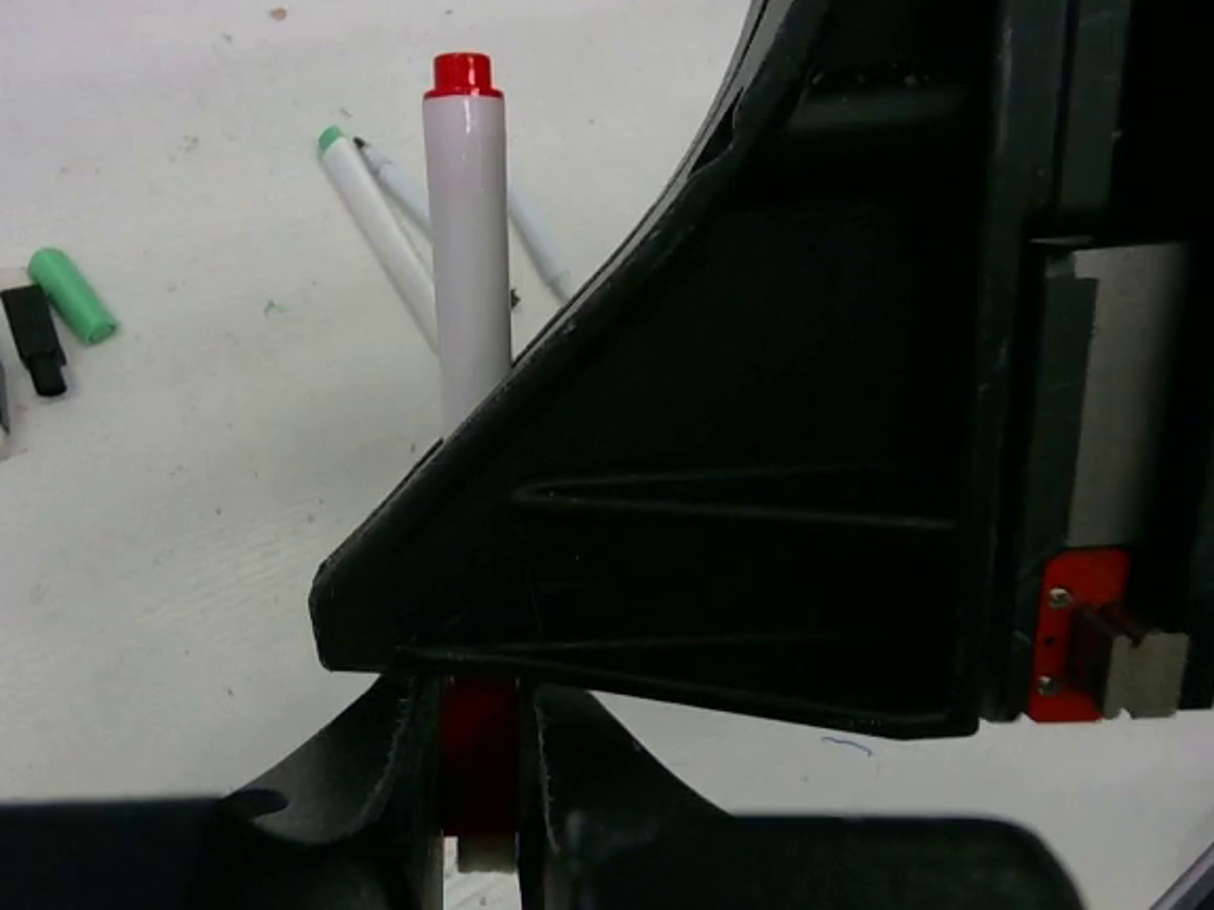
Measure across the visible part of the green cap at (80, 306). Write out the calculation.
Physical size ~ 3.3 cm
Endpoints: (37, 251), (104, 338)
Size in the image = sqrt((104 - 37)**2 + (338 - 251)**2) = 110 px
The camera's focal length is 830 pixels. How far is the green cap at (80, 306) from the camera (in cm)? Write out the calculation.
Depth = focal length * physical size / size in the image = 830 * 3.3 / 110 = 24.9 cm
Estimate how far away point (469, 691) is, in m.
0.112
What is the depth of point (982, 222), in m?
0.069
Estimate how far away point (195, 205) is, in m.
0.288
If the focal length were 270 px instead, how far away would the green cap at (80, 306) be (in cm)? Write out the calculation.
Depth = focal length * physical size / size in the image = 270 * 3.3 / 110 = 8.1 cm
